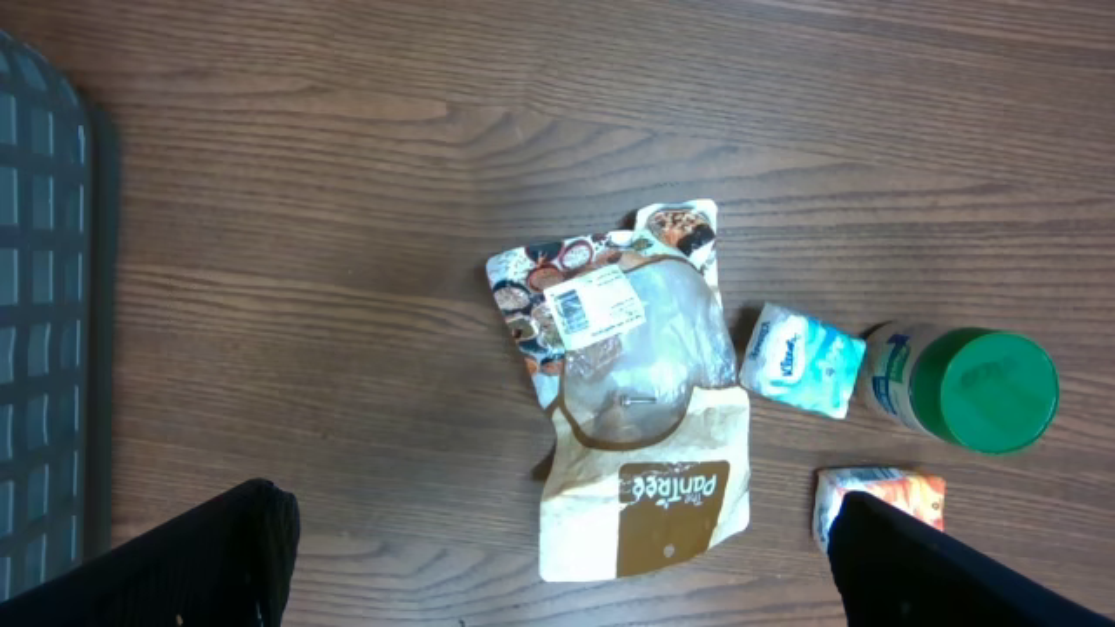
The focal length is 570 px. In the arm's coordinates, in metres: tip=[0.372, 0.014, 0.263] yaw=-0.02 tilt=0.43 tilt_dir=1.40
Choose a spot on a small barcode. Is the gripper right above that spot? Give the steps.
Small barcode: pixel (570, 305)
Going straight down, the gripper lands at: (531, 359)
Gap right in the image ≈ 0.021 m
Gap up in the image ≈ 0.031 m
Image right, in the arm's axes = (cos(yaw), sin(yaw)) = (cos(-0.02), sin(-0.02)) = (1.000, -0.020)
Image up, in the arm's axes = (-sin(yaw), cos(yaw)) = (0.020, 1.000)
Move = gap right × image right + gap up × image up = 0.021 × (1.000, -0.020) + 0.031 × (0.020, 1.000) = (0.022, 0.031) m
New position = tip + move = (0.372, 0.014) + (0.022, 0.031) = (0.394, 0.045) m
Distance to move = √(0.022² + 0.031²) = 0.038 m
Lined up (within 0.02 m)? 0.038 ≥ 0.02, so no
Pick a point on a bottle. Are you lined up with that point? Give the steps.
Bottle: pixel (966, 384)
Going straight down, the gripper lands at: (531, 359)
Gap right in the image ≈ 0.226 m
Gap up in the image ≈ -0.007 m
Image right, in the arm's axes = (cos(yaw), sin(yaw)) = (cos(-0.02), sin(-0.02)) = (1.000, -0.020)
Image up, in the arm's axes = (-sin(yaw), cos(yaw)) = (0.020, 1.000)
Move = gap right × image right + gap up × image up = 0.226 × (1.000, -0.020) + (-0.007) × (0.020, 1.000) = (0.226, -0.012) m
New position = tip + move = (0.372, 0.014) + (0.226, -0.012) = (0.598, 0.002) m
Distance to move = √(0.226² + (-0.012)²) = 0.226 m
Lined up (within 0.02 m)? 0.226 ≥ 0.02, so no
